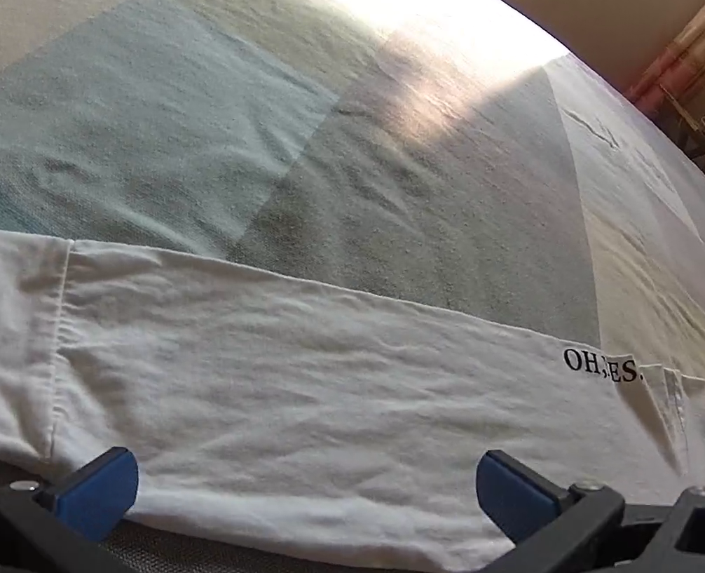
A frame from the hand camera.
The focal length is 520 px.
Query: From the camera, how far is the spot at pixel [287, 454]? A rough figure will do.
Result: That's 18 cm.
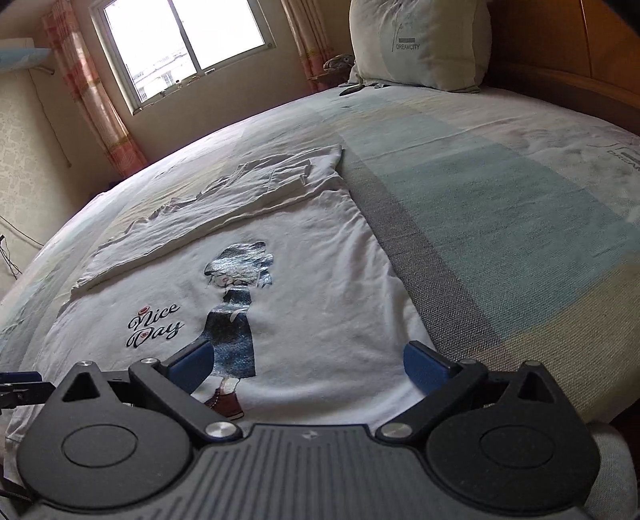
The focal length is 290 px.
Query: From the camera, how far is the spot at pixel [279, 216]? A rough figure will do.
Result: That's 31 cm.
